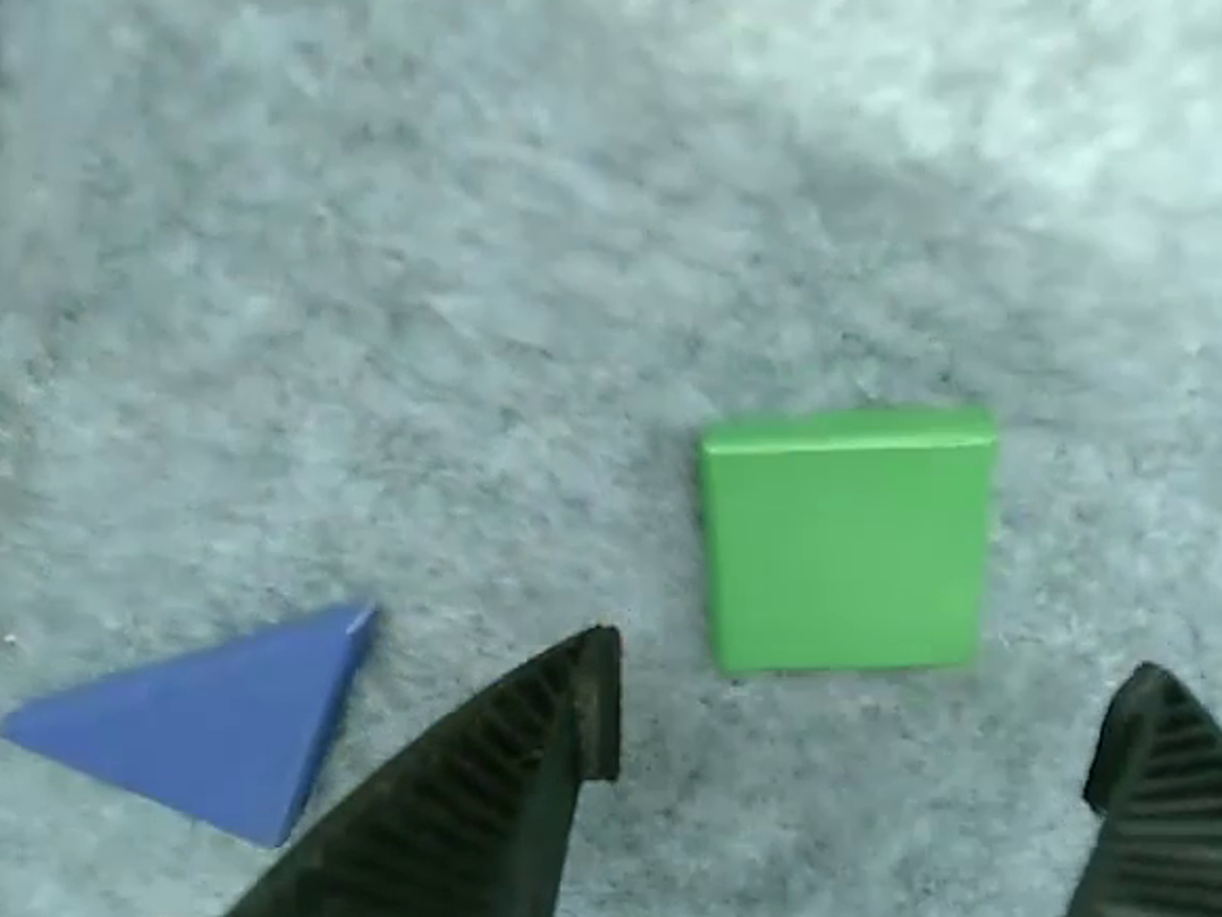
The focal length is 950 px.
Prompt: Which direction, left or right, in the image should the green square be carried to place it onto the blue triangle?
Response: left

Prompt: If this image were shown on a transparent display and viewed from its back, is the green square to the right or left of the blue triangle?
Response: left

